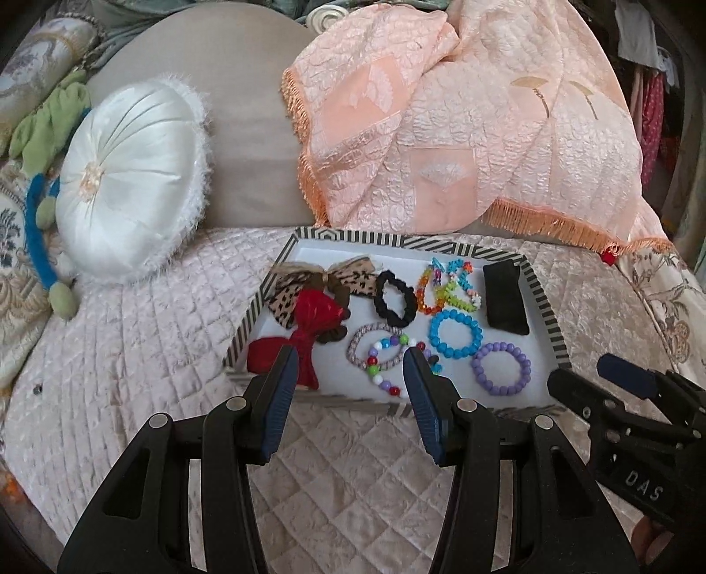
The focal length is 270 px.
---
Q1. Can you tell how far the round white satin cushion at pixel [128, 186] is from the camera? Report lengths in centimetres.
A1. It's 27.8 cm away.

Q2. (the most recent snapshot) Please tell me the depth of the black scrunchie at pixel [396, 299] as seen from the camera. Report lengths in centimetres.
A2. Its depth is about 31.3 cm.

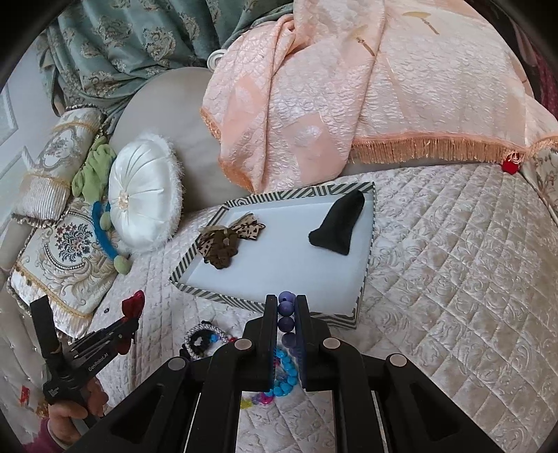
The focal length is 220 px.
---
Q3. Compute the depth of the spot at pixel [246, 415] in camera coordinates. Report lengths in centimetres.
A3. About 17.5 cm.

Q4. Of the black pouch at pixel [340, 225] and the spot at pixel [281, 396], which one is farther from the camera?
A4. It's the black pouch at pixel [340, 225].

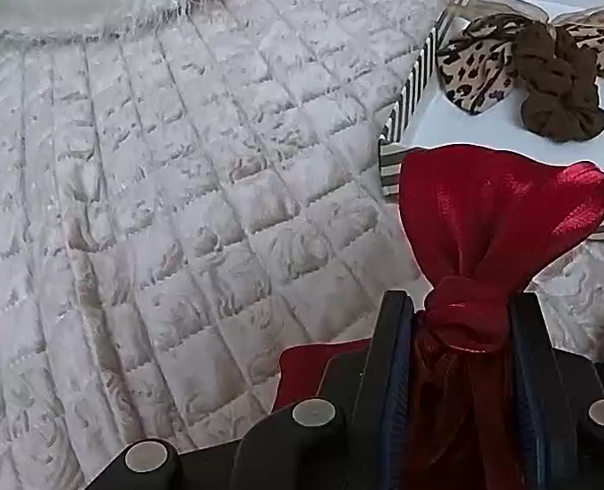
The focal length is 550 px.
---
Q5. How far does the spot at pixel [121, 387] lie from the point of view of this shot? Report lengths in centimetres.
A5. 21.6 cm from the camera.

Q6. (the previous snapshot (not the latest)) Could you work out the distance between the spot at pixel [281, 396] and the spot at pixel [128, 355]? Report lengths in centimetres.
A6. It comes to 33.5 cm.

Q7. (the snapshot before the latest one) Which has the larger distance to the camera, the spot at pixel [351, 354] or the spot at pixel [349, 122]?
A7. I'd go with the spot at pixel [349, 122].

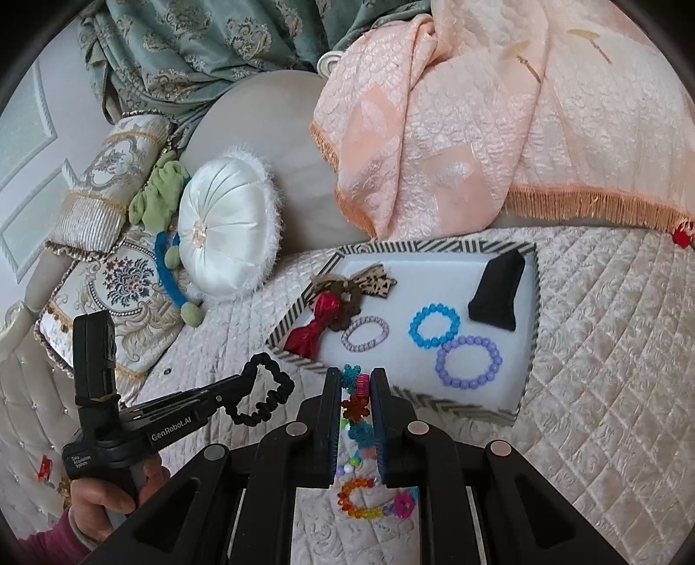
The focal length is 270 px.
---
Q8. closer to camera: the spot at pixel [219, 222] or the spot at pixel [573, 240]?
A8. That's the spot at pixel [573, 240].

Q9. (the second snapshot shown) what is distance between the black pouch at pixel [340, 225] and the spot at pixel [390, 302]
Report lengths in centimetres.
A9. ~12.1 cm

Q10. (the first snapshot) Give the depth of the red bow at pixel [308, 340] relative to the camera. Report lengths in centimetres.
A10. Roughly 23.9 cm from the viewpoint.

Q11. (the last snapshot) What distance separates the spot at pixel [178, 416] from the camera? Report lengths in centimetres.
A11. Roughly 12.9 cm from the viewpoint.

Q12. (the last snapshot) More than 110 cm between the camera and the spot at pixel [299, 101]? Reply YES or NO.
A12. NO

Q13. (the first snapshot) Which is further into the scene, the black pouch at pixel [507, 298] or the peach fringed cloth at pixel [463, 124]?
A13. The peach fringed cloth is deeper.

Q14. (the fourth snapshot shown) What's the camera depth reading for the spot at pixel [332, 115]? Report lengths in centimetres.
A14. Roughly 41.9 cm.

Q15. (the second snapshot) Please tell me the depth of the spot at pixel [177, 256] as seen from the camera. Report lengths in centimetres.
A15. Around 49.0 cm.

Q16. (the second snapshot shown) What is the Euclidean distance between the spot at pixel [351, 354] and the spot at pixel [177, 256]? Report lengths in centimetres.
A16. The distance is about 50.9 cm.

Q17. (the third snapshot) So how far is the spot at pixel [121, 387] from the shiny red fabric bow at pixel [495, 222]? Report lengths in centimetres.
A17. Around 17.0 cm, point to point.

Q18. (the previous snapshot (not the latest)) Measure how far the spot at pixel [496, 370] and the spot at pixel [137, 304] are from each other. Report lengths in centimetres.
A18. Just about 18.1 cm.

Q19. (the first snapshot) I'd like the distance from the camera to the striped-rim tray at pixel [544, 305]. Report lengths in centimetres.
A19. 26.5 cm, roughly.

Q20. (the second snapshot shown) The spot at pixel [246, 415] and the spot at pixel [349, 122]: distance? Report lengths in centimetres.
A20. Roughly 45.2 cm.

